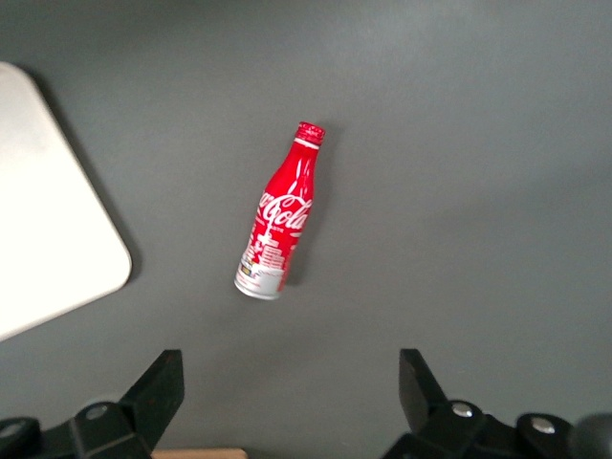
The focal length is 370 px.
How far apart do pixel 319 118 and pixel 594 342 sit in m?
0.427

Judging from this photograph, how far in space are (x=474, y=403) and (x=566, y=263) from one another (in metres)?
0.207

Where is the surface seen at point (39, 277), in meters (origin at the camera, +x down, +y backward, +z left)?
(0.057, -0.436, 0.324)

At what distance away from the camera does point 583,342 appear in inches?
17.56

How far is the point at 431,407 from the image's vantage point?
0.102 meters

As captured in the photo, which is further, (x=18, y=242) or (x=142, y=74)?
(x=18, y=242)

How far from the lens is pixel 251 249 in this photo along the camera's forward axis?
38.2 centimetres

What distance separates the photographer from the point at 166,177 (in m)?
0.408

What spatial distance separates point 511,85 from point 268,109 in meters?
0.256

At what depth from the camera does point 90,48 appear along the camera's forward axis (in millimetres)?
380

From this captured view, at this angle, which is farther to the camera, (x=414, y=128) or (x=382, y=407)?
(x=382, y=407)

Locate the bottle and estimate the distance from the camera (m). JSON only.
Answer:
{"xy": [277, 215], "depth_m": 0.364}

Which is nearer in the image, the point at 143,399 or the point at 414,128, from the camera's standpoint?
the point at 143,399

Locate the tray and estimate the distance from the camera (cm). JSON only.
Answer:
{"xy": [48, 220], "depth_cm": 42.0}

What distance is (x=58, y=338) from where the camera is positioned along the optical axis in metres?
0.455

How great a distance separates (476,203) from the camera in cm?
40.9

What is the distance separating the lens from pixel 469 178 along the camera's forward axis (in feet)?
1.324

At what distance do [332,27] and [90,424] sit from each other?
0.387 m

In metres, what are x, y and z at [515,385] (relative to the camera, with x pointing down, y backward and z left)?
(0.197, -0.460, -0.259)
